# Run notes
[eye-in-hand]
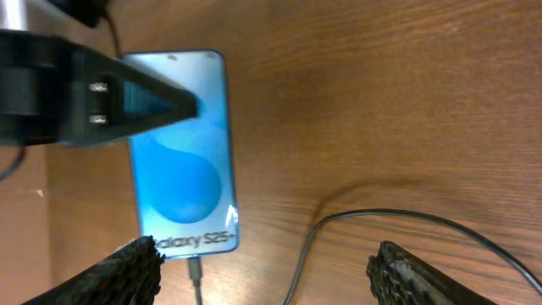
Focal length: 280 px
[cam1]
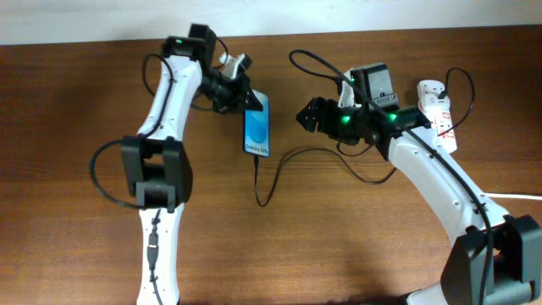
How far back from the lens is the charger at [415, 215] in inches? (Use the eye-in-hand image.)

8.2

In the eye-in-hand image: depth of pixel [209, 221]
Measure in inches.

8.5

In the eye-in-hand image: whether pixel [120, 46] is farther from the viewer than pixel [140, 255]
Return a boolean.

true

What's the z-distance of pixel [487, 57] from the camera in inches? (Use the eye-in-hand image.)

7.1

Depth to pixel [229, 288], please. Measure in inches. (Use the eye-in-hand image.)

13.1

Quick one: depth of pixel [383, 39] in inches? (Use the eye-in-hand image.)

8.7

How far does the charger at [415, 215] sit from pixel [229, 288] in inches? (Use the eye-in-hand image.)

9.3

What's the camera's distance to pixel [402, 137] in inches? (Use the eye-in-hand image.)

8.4

